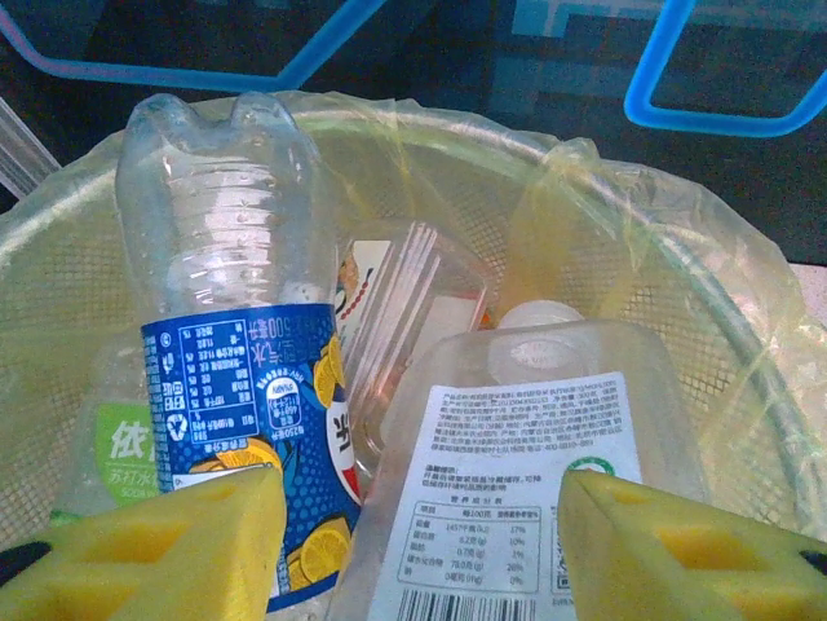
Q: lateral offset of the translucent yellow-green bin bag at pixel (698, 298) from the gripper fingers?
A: 8.6 cm to the right.
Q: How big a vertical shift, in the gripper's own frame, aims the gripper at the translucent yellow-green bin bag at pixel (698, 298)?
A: 0.6 cm up.
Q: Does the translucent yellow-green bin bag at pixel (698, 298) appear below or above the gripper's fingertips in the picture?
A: Above.
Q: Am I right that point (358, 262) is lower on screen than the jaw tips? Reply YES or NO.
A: NO.
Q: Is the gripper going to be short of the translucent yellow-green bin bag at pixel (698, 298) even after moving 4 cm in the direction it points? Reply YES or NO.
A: YES.
